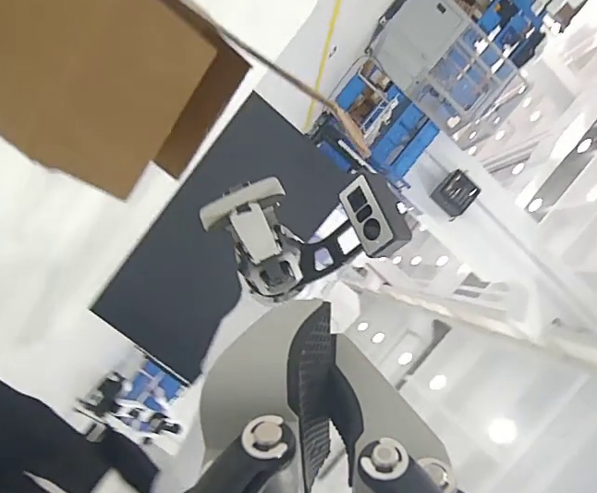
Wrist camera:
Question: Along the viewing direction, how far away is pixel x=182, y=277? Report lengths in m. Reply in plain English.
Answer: Around 1.24 m.

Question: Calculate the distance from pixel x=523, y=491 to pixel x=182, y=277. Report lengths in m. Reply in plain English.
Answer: Roughly 5.49 m.

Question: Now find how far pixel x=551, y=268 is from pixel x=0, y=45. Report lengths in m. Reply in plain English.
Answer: About 7.08 m, straight-line.

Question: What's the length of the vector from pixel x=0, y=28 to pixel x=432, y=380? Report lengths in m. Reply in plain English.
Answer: I'd say 7.68 m.

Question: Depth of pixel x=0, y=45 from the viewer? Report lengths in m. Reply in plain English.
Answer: Estimated at 0.18 m.

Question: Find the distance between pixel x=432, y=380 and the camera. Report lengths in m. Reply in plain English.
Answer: It's about 7.11 m away.

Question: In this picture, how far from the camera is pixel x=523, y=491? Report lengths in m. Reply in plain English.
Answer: About 4.76 m from the camera.

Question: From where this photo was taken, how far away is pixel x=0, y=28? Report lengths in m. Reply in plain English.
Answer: 0.17 m or so.

